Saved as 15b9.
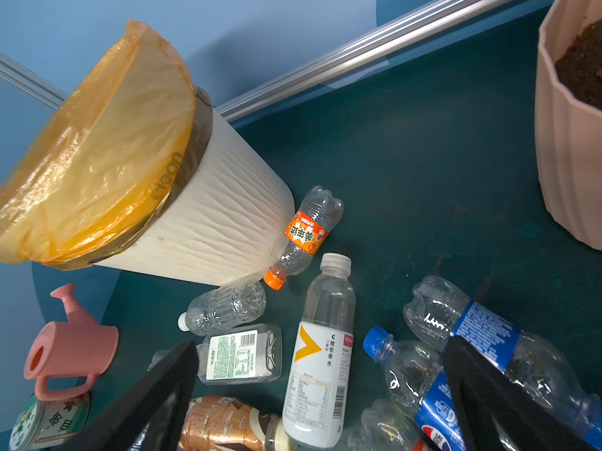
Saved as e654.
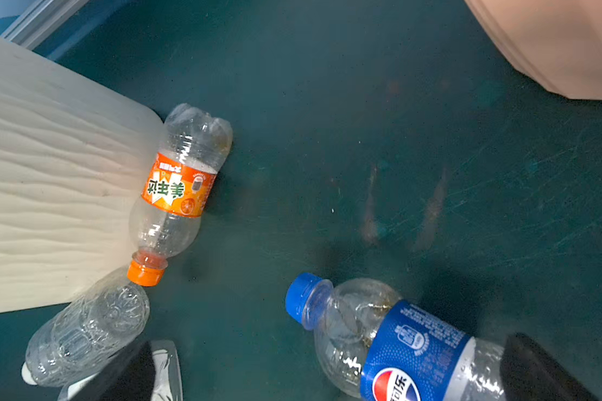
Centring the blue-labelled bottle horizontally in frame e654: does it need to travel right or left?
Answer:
Left.
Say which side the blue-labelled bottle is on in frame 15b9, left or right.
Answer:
Right.
